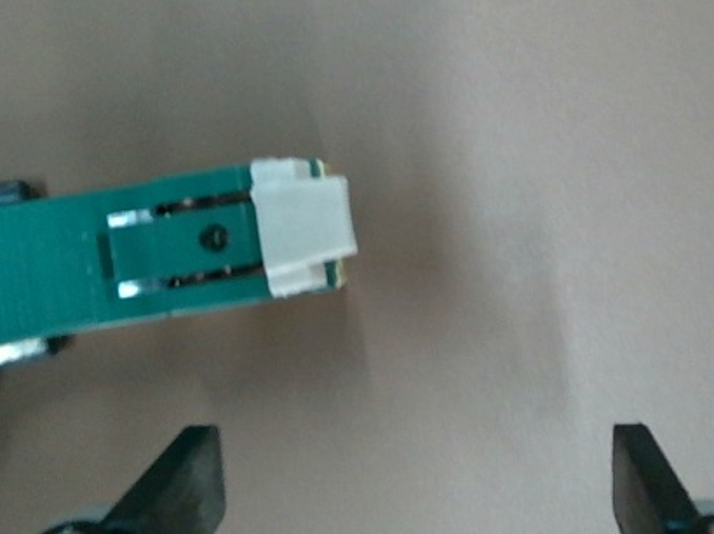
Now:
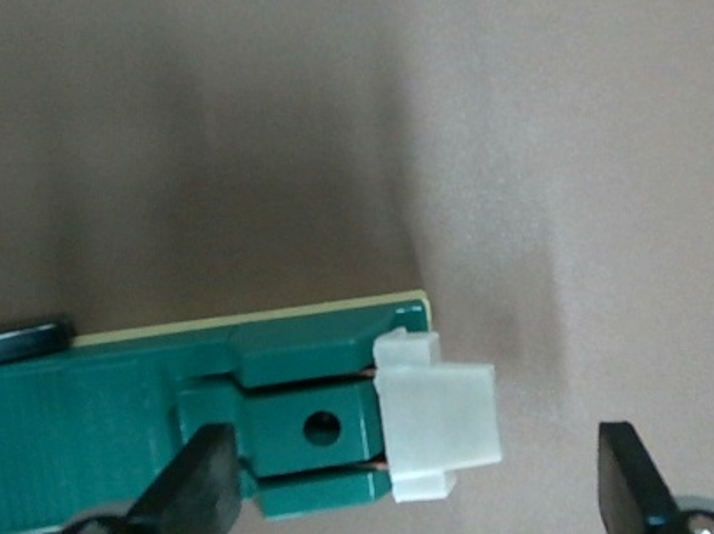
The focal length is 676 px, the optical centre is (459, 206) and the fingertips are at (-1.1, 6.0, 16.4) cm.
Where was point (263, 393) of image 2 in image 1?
[170, 214]
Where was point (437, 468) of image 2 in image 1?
[302, 262]
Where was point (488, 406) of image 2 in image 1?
[340, 207]
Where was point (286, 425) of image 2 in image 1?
[187, 239]
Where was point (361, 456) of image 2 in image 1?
[245, 259]
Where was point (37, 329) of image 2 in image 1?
[7, 185]
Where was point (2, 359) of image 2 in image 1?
out of view
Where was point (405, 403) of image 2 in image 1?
[276, 210]
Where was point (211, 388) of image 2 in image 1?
[134, 222]
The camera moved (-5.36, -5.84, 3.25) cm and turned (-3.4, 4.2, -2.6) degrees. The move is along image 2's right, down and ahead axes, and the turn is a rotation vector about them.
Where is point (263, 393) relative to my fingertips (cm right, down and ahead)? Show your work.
Match in image 1: (170, 214)
Lens distortion: small
With the camera's turn undone = (170, 214) rotated by (3.4, -4.2, 2.6) degrees = (110, 159)
Shift in y = 159 - 393 = -234 px
Pixels from centre = 159 - 206 = -47 px
Depth = (focal length * move down - pixels from centre * move ahead) / shift = (676 * (-5.84) - (-47) * 3.25) / (-234) = (-3947.84 - (-152.75)) / (-234) = -3795.09 / (-234) = 16.2 cm
Right of the camera = (x - centre x) * depth / focal length = (263 - 459) * 16.2 / 676 = -4.7 cm
Down from the camera = (y - centre y) * depth / focal length = (393 - 206) * 16.2 / 676 = 4.5 cm
From the fingertips = (right, down, depth) - fingertips = (-4.7, 4.5, 16.2) - (-1.1, 6.0, 16.4) = (-3.6, -1.5, -0.2) cm
Is that point where the fingertips would close? maybe
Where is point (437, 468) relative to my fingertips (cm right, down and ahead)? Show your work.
Match in image 1: (302, 262)
Lens distortion: small
With the camera's turn undone = (302, 262) rotated by (3.4, -4.2, 2.6) degrees = (248, 214)
Shift in y = 214 - 468 = -254 px
Pixels from centre = 214 - 206 = 8 px
Depth = (focal length * move down - pixels from centre * move ahead) / shift = (676 * (-5.84) - 8 * 3.25) / (-254) = (-3947.84 - 26) / (-254) = -3973.84 / (-254) = 15.6 cm
Right of the camera = (x - centre x) * depth / focal length = (437 - 459) * 15.6 / 676 = -0.5 cm
Down from the camera = (y - centre y) * depth / focal length = (468 - 206) * 15.6 / 676 = 6.0 cm
From the fingertips = (right, down, depth) - fingertips = (-0.5, 6.0, 15.6) - (-1.1, 6.0, 16.4) = (0.6, 0.0, -0.8) cm
Is that point where the fingertips would close? yes
